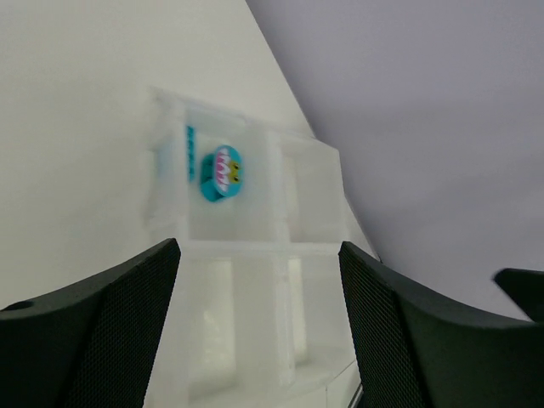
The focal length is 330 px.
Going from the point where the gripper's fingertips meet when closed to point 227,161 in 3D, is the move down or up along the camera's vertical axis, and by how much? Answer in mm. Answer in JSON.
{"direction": "up", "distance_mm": 70}

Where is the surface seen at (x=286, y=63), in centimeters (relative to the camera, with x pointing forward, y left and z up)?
(55.6, -2.5, 24.0)

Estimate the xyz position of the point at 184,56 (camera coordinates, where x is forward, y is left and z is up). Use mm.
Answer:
(428, 112, 193)

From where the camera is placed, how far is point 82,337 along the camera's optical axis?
75 millimetres

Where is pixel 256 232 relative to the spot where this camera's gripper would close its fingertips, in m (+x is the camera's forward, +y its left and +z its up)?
(0.238, 0.011, -0.013)

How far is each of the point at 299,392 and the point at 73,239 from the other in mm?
308

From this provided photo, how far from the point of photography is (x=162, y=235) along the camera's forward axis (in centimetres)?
35.5

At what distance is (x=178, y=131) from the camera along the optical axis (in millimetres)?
327

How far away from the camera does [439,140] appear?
0.48 meters

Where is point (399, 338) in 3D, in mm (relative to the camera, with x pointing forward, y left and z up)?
(79, -31, -32)

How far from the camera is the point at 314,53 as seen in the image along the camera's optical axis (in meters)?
0.52

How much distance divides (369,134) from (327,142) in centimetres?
8.0

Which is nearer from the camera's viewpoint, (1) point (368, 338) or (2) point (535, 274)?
(1) point (368, 338)

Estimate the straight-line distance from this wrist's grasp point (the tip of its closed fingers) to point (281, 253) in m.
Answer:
0.22

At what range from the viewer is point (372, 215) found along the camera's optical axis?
626 mm

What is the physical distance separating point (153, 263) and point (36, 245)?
0.783ft

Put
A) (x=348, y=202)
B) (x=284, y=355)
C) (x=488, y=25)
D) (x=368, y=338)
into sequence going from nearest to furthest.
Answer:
1. (x=368, y=338)
2. (x=284, y=355)
3. (x=488, y=25)
4. (x=348, y=202)

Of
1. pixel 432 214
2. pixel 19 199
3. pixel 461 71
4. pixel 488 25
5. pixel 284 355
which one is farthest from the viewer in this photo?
pixel 432 214

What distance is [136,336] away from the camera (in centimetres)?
10.5

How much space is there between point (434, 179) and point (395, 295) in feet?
1.62

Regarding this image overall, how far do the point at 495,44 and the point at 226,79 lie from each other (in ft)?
1.11

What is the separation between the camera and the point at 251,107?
0.49m

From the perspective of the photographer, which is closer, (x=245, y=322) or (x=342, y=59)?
(x=245, y=322)

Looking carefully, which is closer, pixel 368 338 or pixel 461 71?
pixel 368 338

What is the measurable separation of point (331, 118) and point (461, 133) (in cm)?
20.0

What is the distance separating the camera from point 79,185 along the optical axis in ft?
1.05

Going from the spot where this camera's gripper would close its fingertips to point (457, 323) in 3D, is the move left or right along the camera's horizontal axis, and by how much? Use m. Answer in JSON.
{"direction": "right", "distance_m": 0.040}
